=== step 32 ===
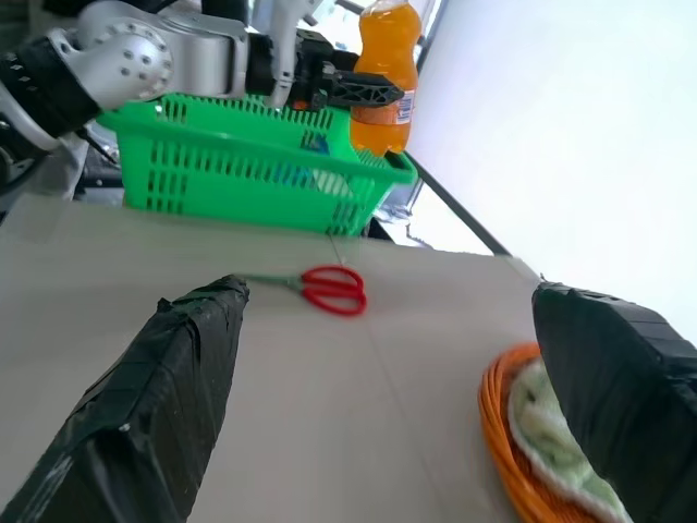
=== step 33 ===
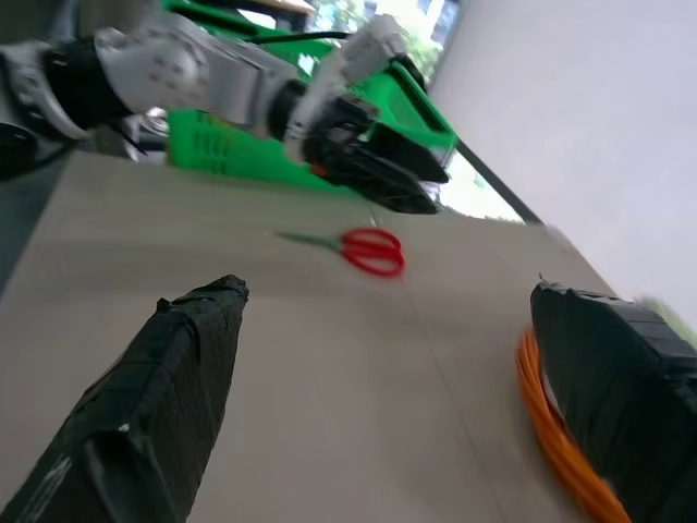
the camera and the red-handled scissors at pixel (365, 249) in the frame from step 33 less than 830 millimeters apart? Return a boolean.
True

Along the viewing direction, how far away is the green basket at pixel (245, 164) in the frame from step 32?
~503 millimeters

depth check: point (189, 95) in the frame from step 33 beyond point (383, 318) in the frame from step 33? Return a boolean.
False

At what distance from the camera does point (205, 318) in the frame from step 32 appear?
~76 millimeters

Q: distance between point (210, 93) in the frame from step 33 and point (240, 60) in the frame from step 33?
~34 millimeters

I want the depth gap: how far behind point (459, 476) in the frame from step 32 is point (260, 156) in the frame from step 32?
~140 millimeters

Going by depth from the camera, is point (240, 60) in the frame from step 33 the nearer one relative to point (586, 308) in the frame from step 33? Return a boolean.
False

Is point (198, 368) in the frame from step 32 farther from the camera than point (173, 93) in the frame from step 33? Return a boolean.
False

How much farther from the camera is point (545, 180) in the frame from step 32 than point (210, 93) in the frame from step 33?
525 millimeters

